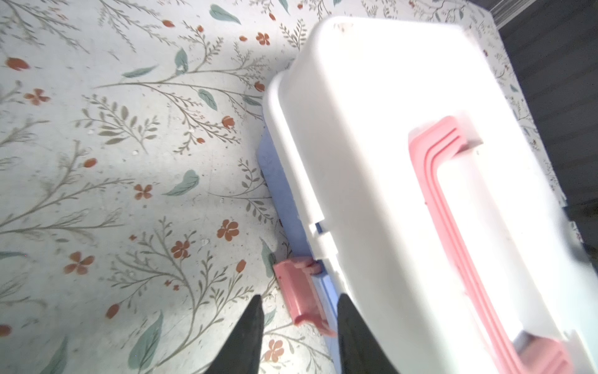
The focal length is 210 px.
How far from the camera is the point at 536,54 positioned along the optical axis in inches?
20.21

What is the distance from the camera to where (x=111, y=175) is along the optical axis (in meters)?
0.154

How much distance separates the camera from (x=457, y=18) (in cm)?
44.6

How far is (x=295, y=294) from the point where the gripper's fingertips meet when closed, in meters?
0.074

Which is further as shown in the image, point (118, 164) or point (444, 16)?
point (444, 16)

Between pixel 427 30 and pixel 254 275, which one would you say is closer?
pixel 427 30

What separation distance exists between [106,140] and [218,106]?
0.291 feet

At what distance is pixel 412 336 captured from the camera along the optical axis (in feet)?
0.284

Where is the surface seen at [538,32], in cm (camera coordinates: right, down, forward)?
(58.1, -35.2, 50.9)

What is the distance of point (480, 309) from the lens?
0.093 metres

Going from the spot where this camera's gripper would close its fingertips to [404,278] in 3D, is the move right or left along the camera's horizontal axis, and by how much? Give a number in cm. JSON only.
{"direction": "right", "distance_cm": 4.3}

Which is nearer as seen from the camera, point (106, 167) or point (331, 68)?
point (331, 68)

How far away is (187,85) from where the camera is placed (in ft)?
0.628

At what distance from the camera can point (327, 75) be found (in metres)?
0.093

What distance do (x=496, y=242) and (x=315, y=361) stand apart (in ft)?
0.509

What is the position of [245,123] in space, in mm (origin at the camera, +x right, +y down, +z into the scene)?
(-52, -57, 203)

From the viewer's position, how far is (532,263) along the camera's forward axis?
0.112 meters

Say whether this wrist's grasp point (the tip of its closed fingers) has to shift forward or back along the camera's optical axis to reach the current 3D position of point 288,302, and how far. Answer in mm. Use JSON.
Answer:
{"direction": "forward", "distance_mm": 77}

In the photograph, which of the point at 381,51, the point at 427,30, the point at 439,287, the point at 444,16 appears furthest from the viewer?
the point at 444,16

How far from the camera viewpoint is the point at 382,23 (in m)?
0.108

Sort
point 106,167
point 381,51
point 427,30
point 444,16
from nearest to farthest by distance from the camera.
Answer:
point 381,51
point 427,30
point 106,167
point 444,16

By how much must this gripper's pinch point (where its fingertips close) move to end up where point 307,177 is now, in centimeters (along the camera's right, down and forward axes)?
(0.6, -5.6, 2.4)

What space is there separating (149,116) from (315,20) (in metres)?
0.233

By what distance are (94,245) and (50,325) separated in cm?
4.5

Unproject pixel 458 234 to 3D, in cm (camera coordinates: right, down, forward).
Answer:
(7.3, 2.0, 9.6)

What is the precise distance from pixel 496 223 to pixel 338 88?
0.109 metres

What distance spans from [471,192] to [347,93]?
87 millimetres
